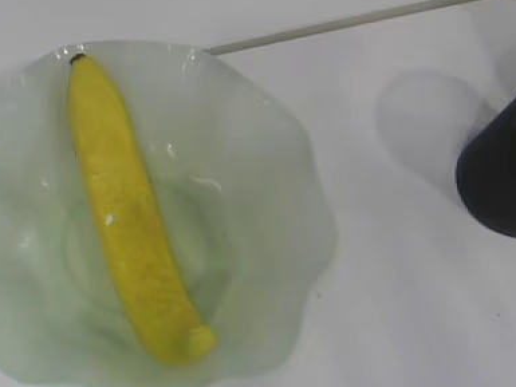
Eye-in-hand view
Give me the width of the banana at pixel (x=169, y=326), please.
Maybe 3.6 centimetres.
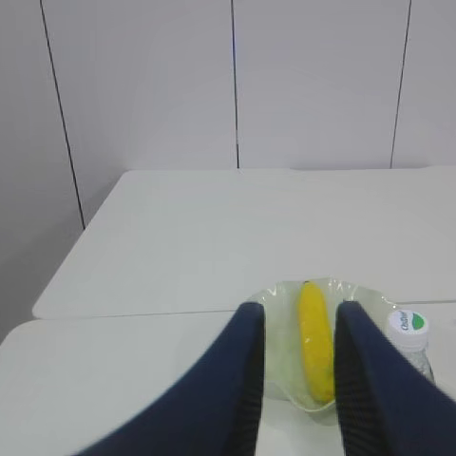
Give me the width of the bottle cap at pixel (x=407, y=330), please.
Maybe 3.0 centimetres.
